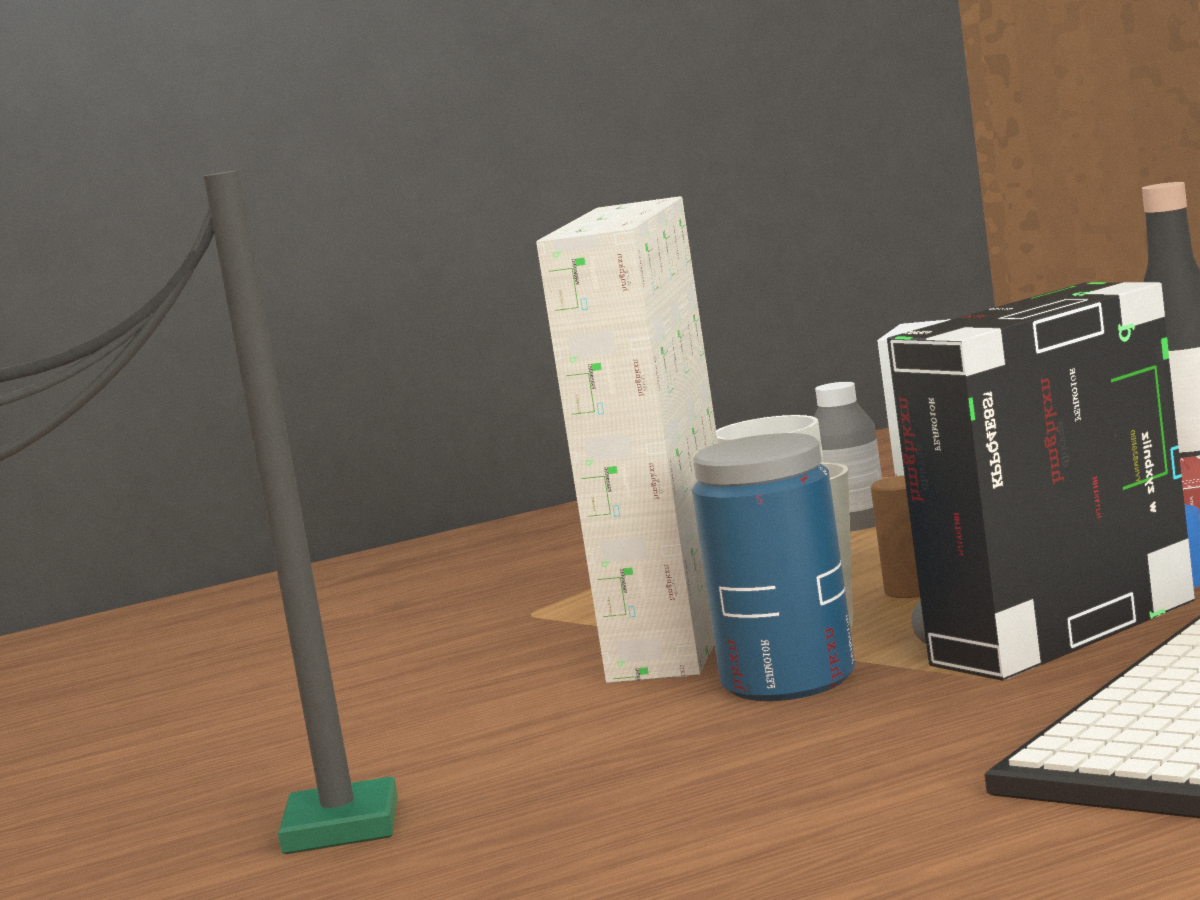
How far apart, point to point, are the box at [634, 427] and the jar at [772, 567], in meters? Return JSON. Answer: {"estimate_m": 0.13}
Depth to the box at [634, 427], please. I need it in meters. Return JSON. Answer: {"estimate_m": 1.35}
Calculate the distance from the spot at [1102, 439] to the spot at [915, 510]. I need it in meters. Return JSON. Answer: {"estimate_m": 0.12}
Can you estimate how far the spot at [928, 478] is from the spot at [801, 613], in meters? Return JSON. Answer: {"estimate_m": 0.11}
